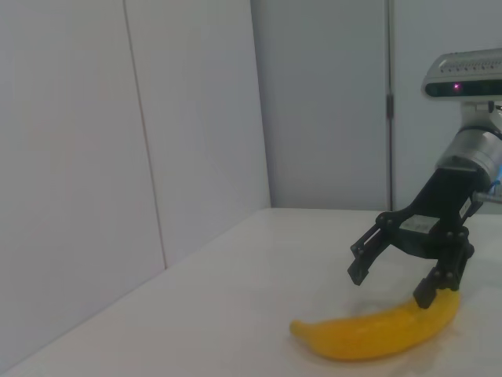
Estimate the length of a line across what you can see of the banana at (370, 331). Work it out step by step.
True size ≈ 14.8 cm
Edge pixels: (307, 345), (455, 313)
Size in pixels = √((455 − 307)² + (345 − 313)²) = 151 px
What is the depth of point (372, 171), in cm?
89.2
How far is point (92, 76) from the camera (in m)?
0.565
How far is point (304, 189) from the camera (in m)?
0.965
